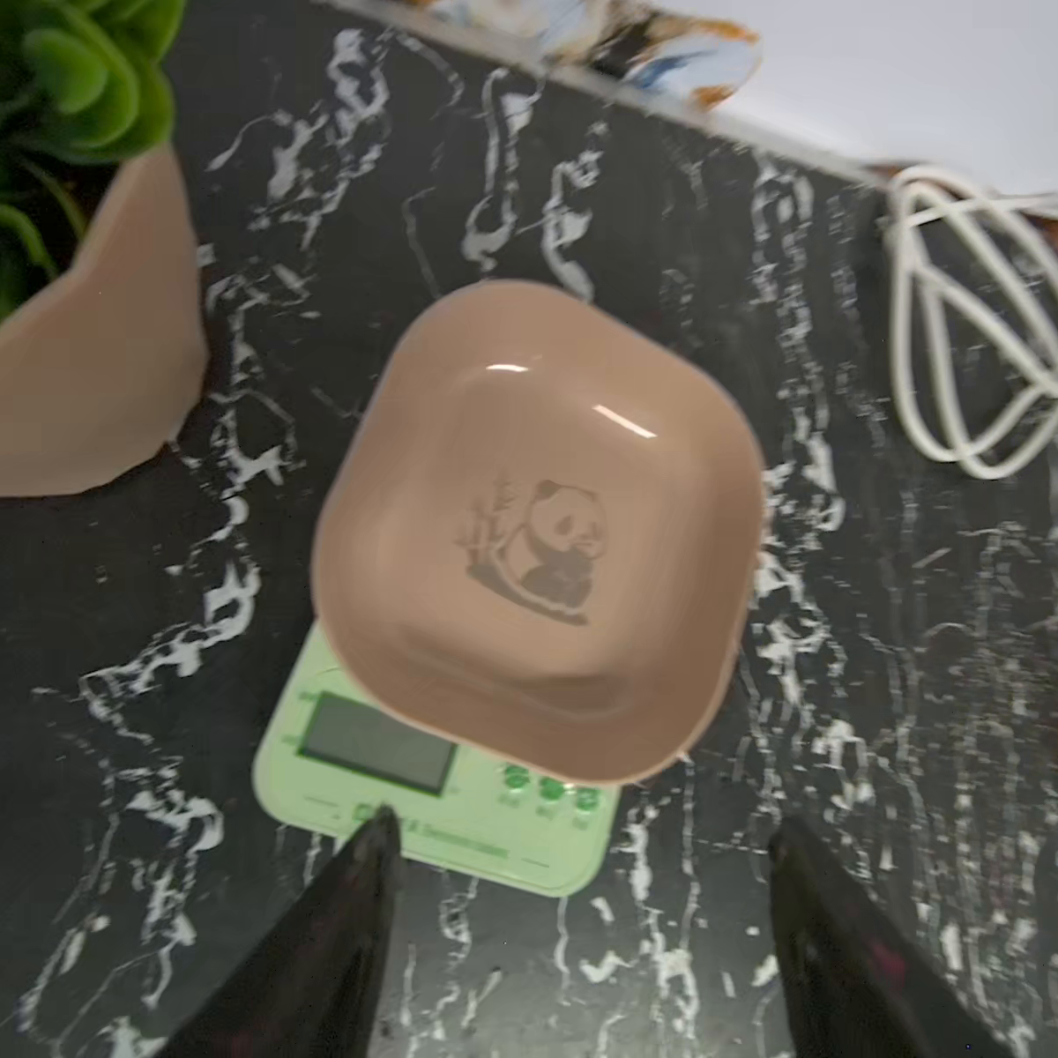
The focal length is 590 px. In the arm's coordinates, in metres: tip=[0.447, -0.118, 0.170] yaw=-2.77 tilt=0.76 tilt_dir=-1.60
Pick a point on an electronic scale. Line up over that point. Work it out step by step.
Electronic scale: pixel (491, 821)
Going straight down, the gripper lands at: (482, 761)
Gap right in the image ≈ 0.013 m
Gap up in the image ≈ -0.027 m
Image right, in the arm's axes = (cos(yaw), sin(yaw)) = (cos(-2.77), sin(-2.77)) = (-0.932, -0.363)
Image up, in the arm's axes = (-sin(yaw), cos(yaw)) = (0.363, -0.932)
Move = gap right × image right + gap up × image up = 0.013 × (-0.932, -0.363) + (-0.027) × (0.363, -0.932) = (-0.022, 0.020) m
Target = tip + move = (0.447, -0.118) + (-0.022, 0.020) = (0.425, -0.098) m
Length of the move = √((-0.022)² + 0.020²) = 0.030 m
Lined up already (within 0.02 m)? 0.030 ≥ 0.02, so no
